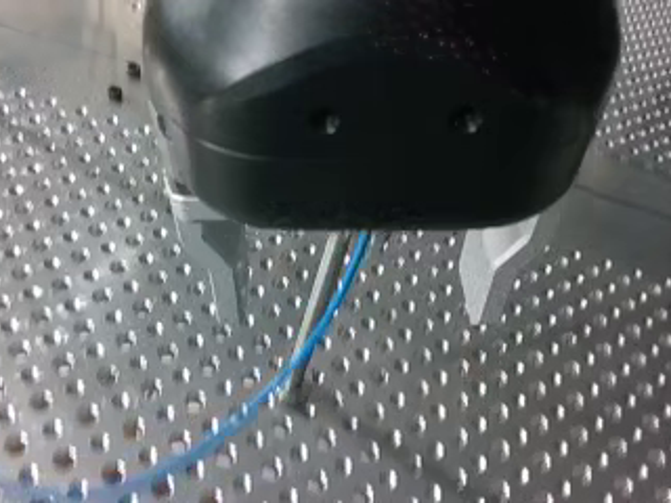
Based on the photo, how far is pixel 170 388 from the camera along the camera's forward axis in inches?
10.99

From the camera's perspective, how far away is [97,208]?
34.1cm

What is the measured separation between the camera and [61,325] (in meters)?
0.287

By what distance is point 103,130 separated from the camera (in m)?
0.387

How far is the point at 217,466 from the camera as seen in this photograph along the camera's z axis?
0.261 metres

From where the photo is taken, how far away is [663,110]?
0.569 m

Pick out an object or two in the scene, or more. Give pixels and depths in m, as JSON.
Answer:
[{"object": "thin metal post", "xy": [326, 279], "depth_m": 0.235}, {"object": "holed metal table", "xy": [592, 401], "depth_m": 0.330}]

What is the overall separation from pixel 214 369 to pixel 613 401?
203mm

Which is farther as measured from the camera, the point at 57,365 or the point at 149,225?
the point at 149,225

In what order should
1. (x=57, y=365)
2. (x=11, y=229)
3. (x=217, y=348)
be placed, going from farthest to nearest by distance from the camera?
1. (x=11, y=229)
2. (x=217, y=348)
3. (x=57, y=365)

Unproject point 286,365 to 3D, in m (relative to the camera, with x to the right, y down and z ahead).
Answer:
(-0.023, 0.053, 0.292)

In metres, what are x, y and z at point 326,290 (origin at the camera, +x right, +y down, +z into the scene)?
(-0.004, 0.015, 0.239)

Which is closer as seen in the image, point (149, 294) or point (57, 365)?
point (57, 365)

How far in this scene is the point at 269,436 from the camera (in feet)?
0.902

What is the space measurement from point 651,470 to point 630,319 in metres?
0.096

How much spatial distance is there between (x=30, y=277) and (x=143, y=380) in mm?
79

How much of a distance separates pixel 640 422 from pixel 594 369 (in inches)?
1.30

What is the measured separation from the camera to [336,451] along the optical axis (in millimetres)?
278
